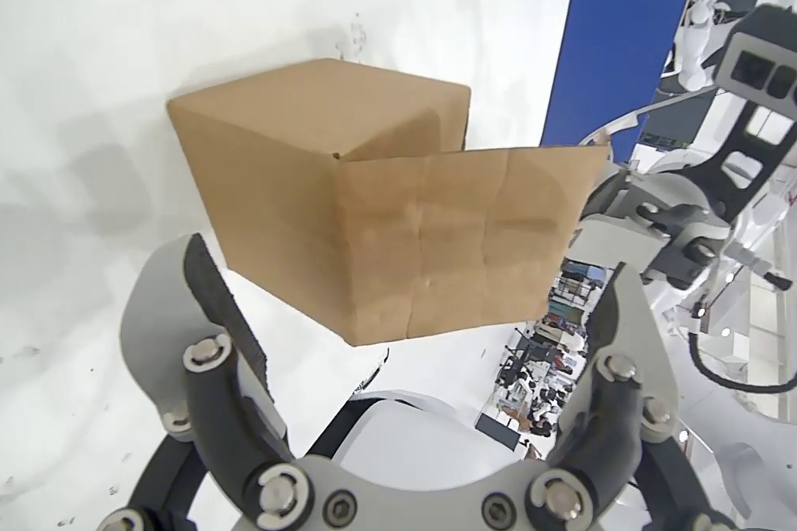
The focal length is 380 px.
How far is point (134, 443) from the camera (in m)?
0.16
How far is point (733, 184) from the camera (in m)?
0.22
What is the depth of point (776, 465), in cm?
42.4
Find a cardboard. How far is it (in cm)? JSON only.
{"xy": [340, 189], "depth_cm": 9.6}
